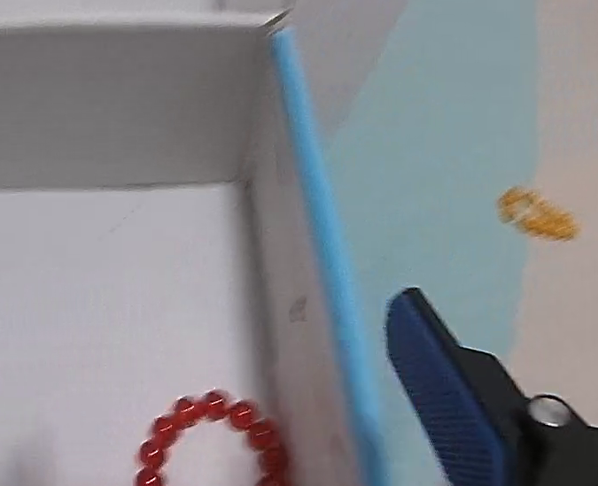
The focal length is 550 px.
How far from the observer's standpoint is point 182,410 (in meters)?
0.25

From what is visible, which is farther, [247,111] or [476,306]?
[476,306]

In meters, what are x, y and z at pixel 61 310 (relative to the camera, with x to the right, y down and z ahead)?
(-0.121, 0.038, 0.263)

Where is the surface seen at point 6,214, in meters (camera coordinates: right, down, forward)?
(-0.167, -0.012, 0.283)

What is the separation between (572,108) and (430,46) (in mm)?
152

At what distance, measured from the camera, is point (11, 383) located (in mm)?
238

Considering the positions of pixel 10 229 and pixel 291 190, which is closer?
pixel 291 190

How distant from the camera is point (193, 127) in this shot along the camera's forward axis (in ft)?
0.90

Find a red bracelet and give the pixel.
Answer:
(213, 473)

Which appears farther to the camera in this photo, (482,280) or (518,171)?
(518,171)

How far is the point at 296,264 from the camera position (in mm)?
214

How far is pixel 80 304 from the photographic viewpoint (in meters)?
0.27

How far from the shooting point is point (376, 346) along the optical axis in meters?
0.29

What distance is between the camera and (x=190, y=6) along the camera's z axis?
418 millimetres

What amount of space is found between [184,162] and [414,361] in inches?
8.66

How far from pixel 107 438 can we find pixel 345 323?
0.463 ft

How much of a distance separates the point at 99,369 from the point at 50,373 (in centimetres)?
2.5

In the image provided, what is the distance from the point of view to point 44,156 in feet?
0.89
